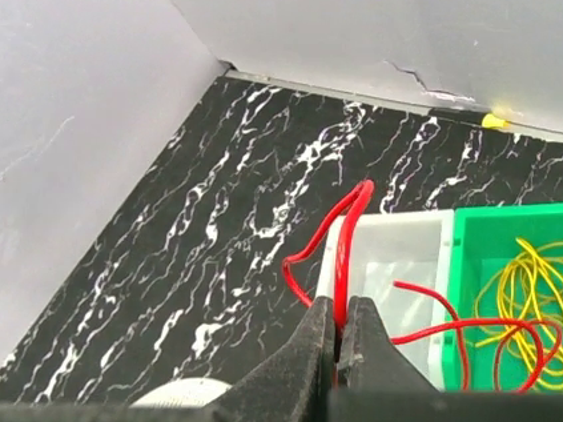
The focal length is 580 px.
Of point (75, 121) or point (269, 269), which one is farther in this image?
point (75, 121)

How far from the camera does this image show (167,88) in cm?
89.6

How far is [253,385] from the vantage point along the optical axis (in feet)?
0.286

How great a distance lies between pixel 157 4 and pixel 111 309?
422 millimetres

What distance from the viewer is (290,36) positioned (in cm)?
76.5

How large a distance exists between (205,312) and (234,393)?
1.956 feet

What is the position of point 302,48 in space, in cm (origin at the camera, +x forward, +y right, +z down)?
(77.1, 3.1, -21.2)

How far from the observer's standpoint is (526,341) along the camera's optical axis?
471 millimetres

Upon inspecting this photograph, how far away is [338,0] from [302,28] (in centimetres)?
9.0

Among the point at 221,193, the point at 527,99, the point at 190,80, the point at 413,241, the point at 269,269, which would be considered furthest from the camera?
the point at 190,80

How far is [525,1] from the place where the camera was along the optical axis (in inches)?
19.62

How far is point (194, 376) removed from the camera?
0.627 meters

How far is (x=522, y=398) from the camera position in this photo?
0.103 feet

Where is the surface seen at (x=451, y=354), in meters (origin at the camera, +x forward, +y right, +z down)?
(0.425, 0.131, 0.111)

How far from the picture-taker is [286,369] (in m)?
0.093

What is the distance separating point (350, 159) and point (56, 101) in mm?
382

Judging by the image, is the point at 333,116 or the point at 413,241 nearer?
the point at 413,241
